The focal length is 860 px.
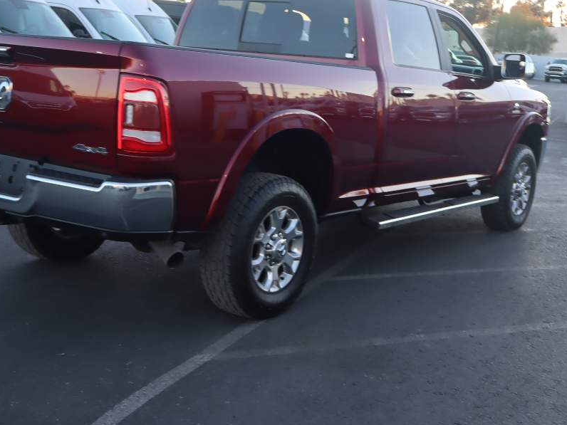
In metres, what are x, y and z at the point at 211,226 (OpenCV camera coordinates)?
(-0.38, 0.07, 4.56)

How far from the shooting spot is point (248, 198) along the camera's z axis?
469 centimetres

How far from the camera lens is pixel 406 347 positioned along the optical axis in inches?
187

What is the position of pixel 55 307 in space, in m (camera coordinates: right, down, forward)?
(-1.35, 0.56, 5.14)

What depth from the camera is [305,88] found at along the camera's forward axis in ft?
16.3

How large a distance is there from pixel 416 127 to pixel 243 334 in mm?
2165

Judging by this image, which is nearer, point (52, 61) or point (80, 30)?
point (52, 61)

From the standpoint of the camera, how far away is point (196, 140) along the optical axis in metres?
4.27

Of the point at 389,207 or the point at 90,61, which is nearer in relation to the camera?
the point at 90,61

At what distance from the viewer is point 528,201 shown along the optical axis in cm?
822

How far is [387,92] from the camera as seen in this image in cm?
574

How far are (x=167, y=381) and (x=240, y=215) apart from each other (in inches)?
39.4

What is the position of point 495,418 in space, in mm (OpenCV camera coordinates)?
(960, 932, 3879)

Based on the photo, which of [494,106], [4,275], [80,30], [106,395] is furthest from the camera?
[80,30]

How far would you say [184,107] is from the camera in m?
4.16

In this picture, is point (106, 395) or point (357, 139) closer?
point (106, 395)

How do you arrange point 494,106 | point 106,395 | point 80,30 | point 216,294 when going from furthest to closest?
point 80,30
point 494,106
point 216,294
point 106,395

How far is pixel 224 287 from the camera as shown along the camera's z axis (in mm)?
4738

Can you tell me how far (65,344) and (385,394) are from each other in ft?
5.57

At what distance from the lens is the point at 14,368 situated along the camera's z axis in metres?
4.21

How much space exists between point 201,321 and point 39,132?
1458 millimetres

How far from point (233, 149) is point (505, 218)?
4.07 m

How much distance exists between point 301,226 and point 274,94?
0.86 m
